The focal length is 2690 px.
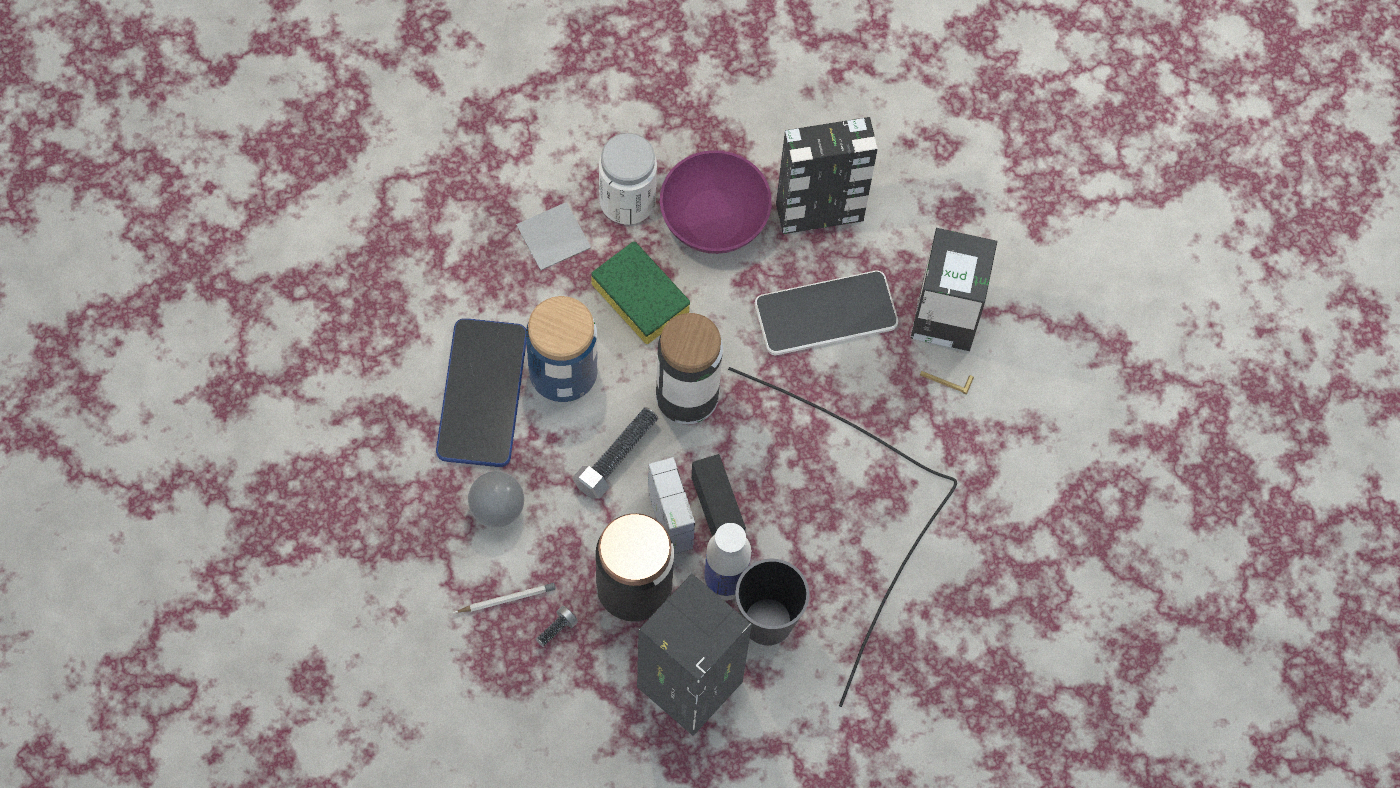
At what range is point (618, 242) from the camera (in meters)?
2.845

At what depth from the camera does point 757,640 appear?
2669mm

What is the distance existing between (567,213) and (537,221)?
3.3cm

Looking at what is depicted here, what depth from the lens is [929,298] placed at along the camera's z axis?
2713mm

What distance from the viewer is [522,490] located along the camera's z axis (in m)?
2.700

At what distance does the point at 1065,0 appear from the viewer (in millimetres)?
2973

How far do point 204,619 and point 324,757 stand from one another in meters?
0.188

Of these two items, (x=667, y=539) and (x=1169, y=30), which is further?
(x=1169, y=30)

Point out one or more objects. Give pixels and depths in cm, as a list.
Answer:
- phone (481,393): 276.7 cm
- ball (496,499): 267.4 cm

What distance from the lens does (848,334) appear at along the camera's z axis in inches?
110.39

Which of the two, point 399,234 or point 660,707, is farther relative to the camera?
point 399,234

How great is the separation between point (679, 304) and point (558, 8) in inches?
15.40

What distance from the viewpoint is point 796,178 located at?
107.66 inches

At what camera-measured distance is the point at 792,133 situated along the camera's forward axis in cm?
271.0

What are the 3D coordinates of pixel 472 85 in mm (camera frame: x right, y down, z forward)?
(-246, -334, 2911)

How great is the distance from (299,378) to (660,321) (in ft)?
1.239

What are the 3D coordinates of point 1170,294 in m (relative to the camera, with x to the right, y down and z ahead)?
(0.497, -0.105, 2.841)
